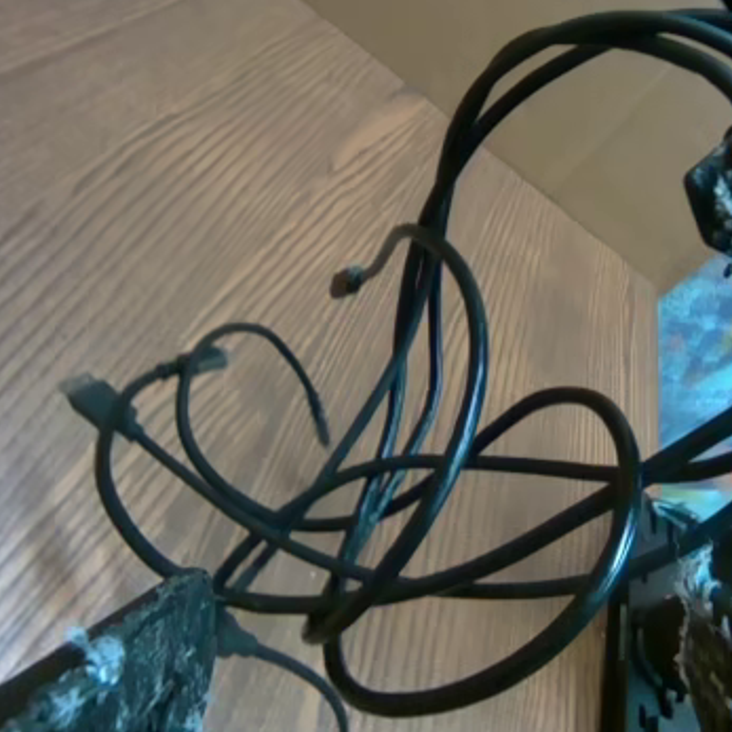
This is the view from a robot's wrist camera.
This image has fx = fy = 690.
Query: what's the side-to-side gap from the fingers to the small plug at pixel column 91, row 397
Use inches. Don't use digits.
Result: eight inches left
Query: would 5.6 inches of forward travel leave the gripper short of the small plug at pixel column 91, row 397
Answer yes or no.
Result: yes
